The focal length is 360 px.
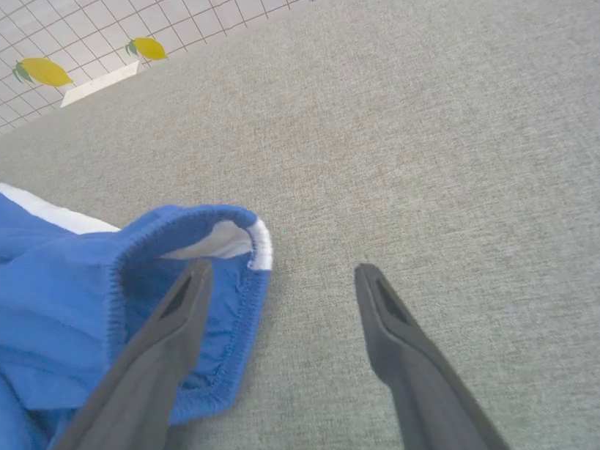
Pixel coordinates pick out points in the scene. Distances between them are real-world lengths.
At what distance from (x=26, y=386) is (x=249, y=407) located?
10.0cm

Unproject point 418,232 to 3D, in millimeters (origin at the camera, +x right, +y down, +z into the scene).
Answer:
(50, 3, 156)

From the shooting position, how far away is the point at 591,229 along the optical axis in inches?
5.41

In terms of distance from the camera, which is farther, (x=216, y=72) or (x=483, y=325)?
(x=216, y=72)

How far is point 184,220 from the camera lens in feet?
0.444

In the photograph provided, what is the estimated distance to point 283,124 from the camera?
21.9 centimetres

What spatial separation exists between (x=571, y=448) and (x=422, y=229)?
0.283 ft

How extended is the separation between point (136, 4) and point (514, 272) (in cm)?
85.1

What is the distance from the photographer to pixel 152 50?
31.61 inches

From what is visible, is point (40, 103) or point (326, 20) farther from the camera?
point (40, 103)

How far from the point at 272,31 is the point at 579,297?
0.269m

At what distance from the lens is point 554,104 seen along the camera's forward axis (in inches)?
6.68

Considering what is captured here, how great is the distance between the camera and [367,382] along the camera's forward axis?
13.4 cm

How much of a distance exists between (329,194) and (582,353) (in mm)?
113

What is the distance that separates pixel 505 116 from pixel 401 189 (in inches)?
2.31

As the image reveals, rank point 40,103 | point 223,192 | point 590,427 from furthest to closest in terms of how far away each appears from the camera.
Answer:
point 40,103 > point 223,192 > point 590,427

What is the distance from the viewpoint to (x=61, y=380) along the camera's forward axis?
0.143 metres

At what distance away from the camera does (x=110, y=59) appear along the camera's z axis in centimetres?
80.6

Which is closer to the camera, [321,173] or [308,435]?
[308,435]

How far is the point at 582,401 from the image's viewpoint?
0.376 feet

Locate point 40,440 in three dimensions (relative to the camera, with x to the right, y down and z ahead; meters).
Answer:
(-0.108, 0.090, 0.137)

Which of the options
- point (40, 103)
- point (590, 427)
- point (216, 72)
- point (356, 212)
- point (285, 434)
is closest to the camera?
point (590, 427)

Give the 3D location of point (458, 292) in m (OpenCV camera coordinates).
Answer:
(0.060, 0.026, 0.140)
